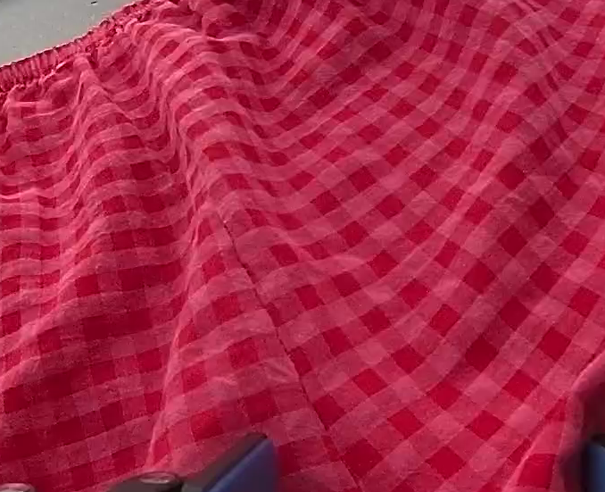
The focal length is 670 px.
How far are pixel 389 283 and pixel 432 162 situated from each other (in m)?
0.048

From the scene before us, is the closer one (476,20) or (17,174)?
(476,20)

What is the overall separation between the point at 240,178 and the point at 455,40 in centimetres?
9.8

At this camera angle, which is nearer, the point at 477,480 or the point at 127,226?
the point at 477,480

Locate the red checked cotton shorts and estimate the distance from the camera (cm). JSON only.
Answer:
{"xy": [393, 174], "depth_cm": 22.4}

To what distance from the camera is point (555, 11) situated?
0.813 feet

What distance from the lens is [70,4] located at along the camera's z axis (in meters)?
0.365

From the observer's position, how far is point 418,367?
0.180 meters

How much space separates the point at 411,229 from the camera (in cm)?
21.0

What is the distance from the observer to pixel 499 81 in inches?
8.55

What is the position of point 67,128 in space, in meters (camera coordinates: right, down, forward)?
(-0.105, -0.052, 0.281)

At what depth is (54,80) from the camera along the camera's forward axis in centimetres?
29.6

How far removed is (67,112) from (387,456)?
0.212m

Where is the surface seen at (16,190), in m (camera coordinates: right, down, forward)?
(-0.121, -0.024, 0.264)

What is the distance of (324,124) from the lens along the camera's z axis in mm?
245

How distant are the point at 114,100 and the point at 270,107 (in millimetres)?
71

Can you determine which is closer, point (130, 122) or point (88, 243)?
point (88, 243)

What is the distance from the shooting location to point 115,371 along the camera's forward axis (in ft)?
0.674
